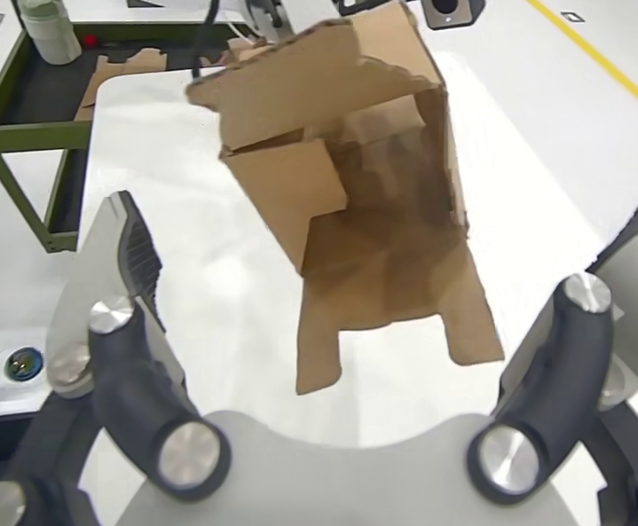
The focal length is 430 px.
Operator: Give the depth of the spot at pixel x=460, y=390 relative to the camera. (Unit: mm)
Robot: Around 422 millimeters.
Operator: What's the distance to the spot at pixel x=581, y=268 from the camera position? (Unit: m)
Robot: Approximately 0.48 meters.
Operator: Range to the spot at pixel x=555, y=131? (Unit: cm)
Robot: It's about 161 centimeters away.
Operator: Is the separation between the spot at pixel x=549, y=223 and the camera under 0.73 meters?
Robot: yes
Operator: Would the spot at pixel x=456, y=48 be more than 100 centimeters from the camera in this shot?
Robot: yes
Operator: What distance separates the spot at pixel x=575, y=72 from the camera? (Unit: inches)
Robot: It's roughly 73 inches from the lens.
